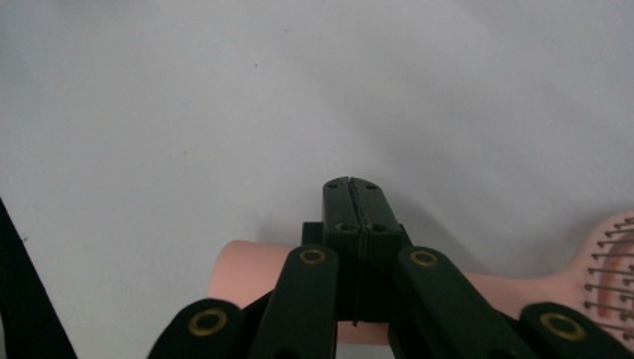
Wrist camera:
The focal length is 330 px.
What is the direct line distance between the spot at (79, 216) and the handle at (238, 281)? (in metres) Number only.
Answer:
0.10
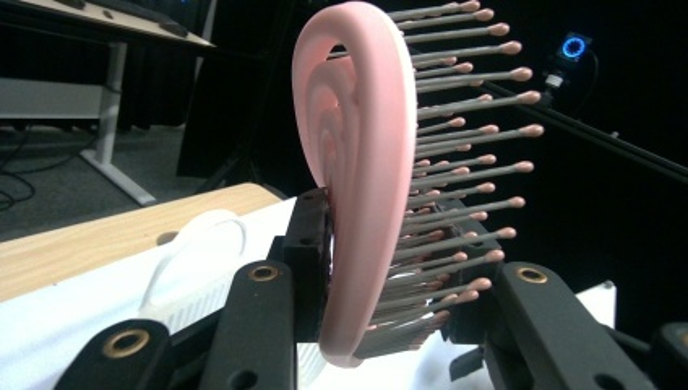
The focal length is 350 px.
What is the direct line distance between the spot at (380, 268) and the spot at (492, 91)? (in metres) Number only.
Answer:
1.29
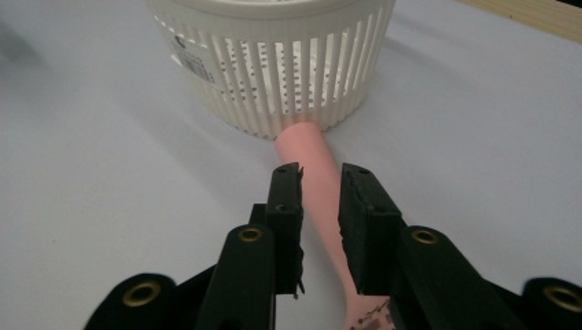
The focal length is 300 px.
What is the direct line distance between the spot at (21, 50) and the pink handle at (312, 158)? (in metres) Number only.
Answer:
0.31
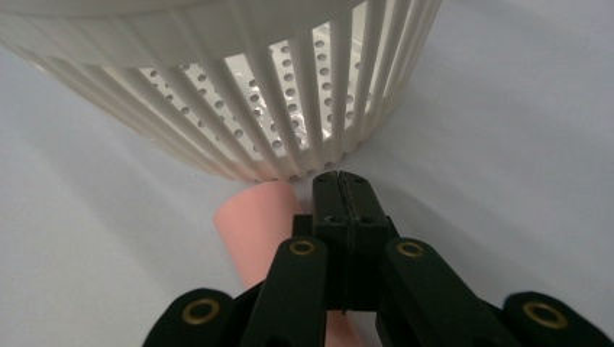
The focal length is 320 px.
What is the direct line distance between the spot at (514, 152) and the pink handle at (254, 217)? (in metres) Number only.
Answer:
0.11
